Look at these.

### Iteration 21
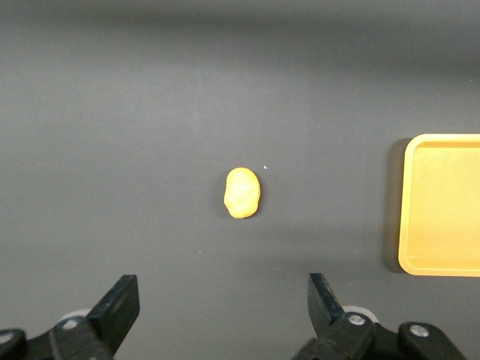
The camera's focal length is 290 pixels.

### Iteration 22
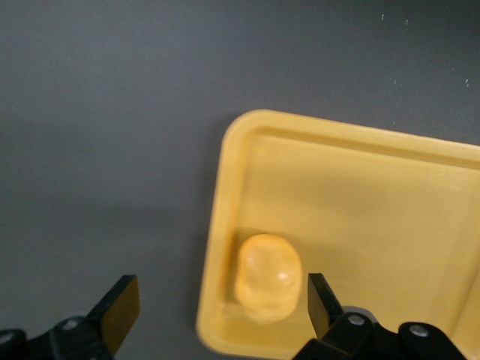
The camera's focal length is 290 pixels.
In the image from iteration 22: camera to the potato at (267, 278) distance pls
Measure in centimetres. 27.0 cm
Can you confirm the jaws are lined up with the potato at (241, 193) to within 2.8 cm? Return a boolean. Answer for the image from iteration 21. true
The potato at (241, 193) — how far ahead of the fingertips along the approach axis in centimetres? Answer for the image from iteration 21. 35.8 cm
